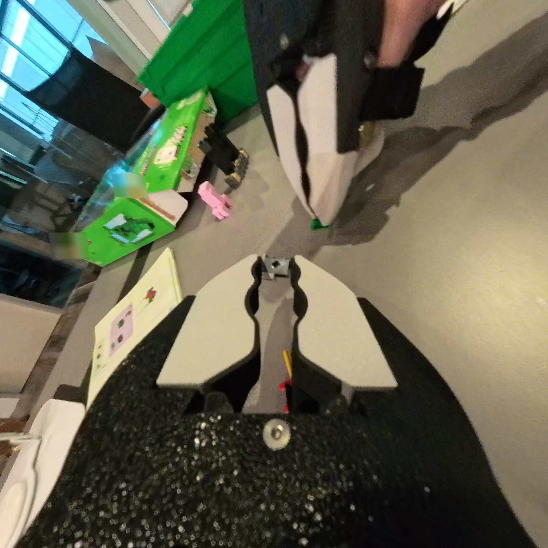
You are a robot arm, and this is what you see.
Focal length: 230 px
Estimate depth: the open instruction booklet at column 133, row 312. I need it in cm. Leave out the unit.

31.2

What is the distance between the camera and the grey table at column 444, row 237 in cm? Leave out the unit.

13.2

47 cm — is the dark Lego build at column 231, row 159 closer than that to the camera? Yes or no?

yes

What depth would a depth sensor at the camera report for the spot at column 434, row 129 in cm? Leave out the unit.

16.6

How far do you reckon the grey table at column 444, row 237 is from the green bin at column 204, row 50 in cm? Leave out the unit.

40.0

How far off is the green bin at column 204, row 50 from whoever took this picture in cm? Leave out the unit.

32.2

